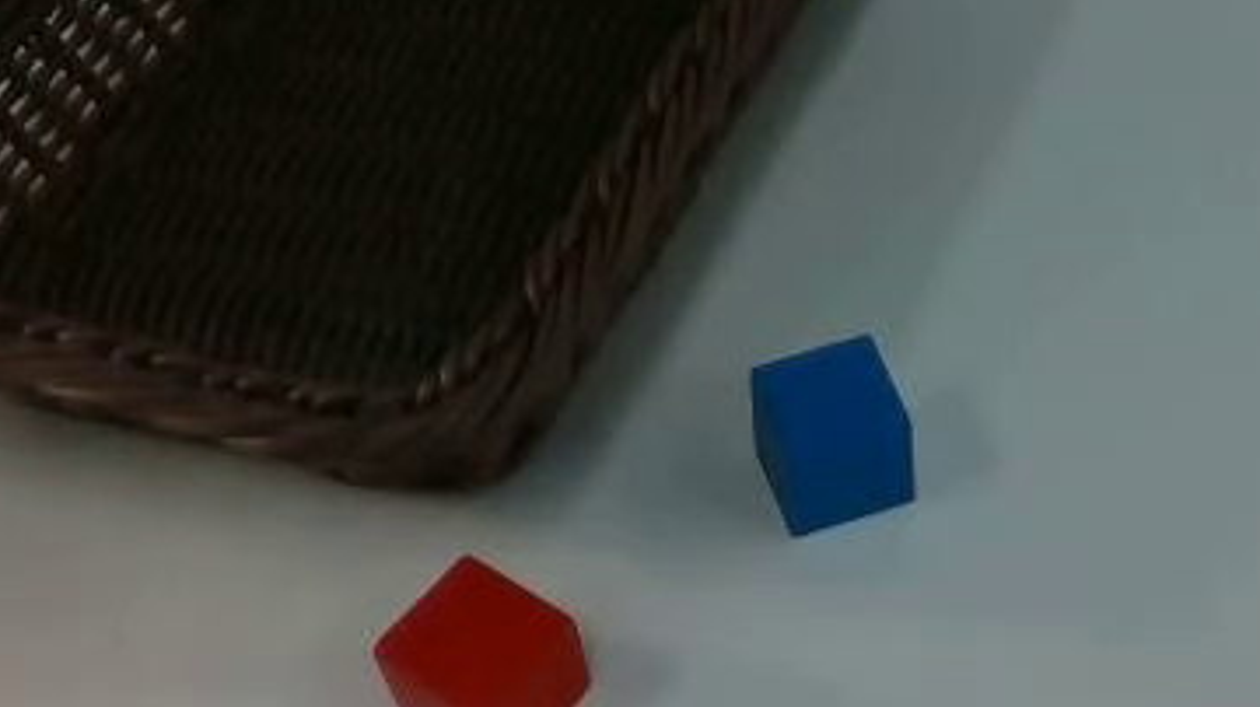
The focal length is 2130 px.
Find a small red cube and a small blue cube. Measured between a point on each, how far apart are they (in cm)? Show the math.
Small red cube: at (488, 663), depth ≈ 43.1 cm
Small blue cube: at (838, 435), depth ≈ 46.2 cm
Gap in the image plane ≈ 8.4 cm
Depth gap = 46.2 - 43.1 = 3.1 cm
Distance = √(gap in the image plane² + depth gap²) = √(8.4² + 3.1²) = 9.0 cm
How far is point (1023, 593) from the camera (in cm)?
46.8
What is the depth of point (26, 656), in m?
0.469
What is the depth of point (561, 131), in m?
0.555
